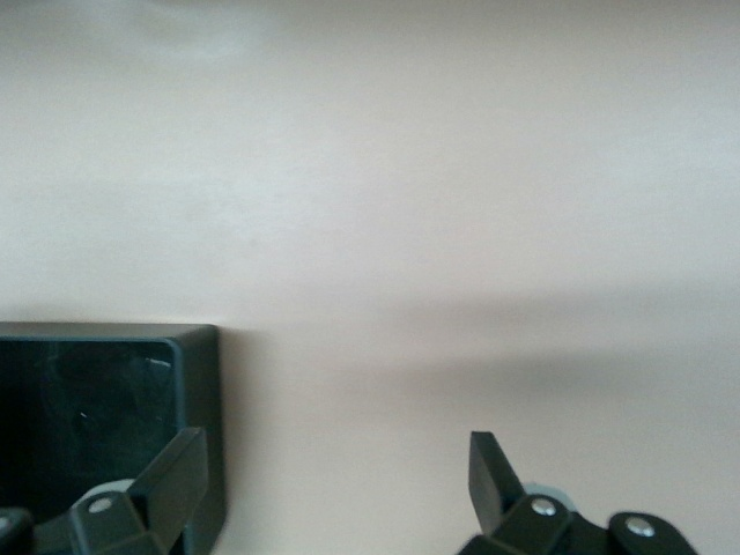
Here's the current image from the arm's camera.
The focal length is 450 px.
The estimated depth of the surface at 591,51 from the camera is 40.7 centimeters.
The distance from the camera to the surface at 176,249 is 45.4 centimeters.
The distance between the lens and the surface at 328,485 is 46.2 centimeters.
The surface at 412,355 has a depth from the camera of 44.4 centimeters.
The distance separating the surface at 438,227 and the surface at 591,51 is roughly 21.2 centimeters.
